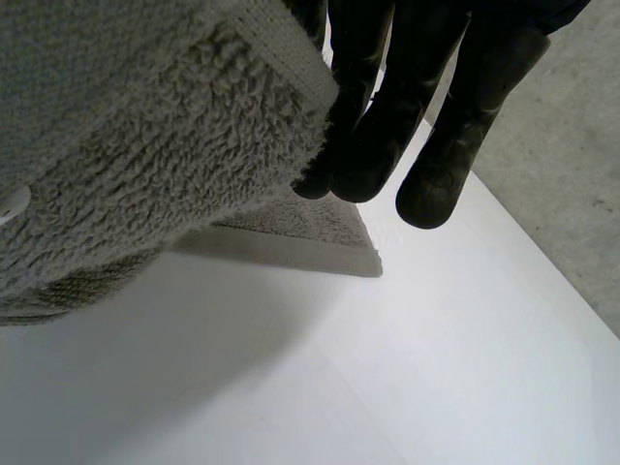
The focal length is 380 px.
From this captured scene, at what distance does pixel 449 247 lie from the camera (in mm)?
393

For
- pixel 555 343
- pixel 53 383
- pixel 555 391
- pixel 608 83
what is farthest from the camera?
pixel 608 83

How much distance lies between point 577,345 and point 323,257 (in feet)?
1.30

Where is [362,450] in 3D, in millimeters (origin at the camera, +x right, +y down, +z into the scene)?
(28, 111, 189)

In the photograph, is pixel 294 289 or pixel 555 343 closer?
pixel 294 289

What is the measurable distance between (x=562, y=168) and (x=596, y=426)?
1.246 ft

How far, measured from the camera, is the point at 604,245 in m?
0.58

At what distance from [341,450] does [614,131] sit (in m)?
0.60

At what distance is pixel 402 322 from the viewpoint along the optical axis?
27.0 centimetres

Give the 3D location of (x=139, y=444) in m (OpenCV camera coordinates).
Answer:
(-0.059, 0.076, 0.134)

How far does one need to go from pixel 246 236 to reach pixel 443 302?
0.18 m

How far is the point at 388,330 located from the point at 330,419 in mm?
84

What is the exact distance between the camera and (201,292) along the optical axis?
18.5 centimetres

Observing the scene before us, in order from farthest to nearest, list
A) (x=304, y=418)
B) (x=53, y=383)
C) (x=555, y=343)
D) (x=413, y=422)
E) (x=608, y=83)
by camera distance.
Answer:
(x=608, y=83)
(x=555, y=343)
(x=413, y=422)
(x=304, y=418)
(x=53, y=383)

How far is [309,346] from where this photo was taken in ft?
0.68

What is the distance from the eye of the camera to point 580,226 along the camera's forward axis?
1.938 ft

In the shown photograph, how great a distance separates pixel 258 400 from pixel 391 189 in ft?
0.91

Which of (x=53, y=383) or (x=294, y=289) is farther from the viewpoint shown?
(x=294, y=289)

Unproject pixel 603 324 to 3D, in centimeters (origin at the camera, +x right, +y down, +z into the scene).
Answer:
(46.8, 15.0, 59.6)

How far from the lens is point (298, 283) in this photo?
0.23 metres

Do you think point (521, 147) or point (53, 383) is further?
point (521, 147)

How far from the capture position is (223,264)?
204mm

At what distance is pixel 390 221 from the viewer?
13.77 inches
